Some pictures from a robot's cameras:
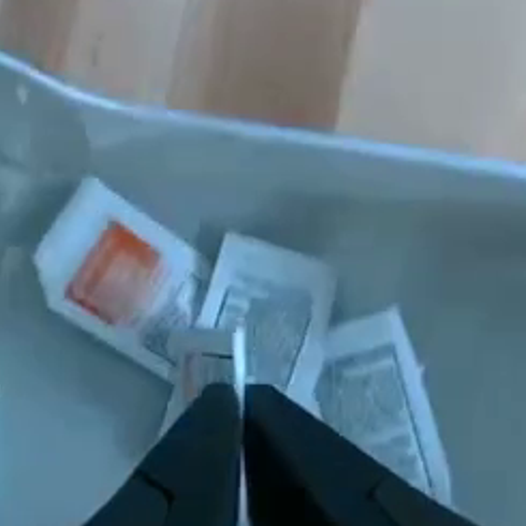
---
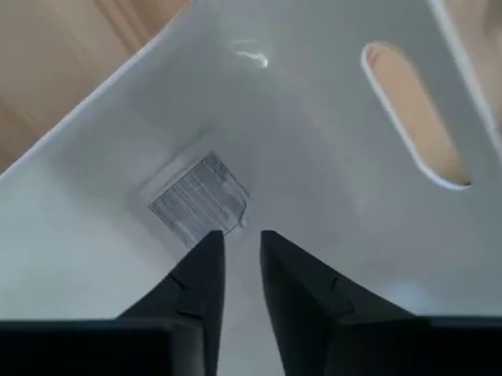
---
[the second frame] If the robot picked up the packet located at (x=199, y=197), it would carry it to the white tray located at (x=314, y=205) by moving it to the right in the frame.
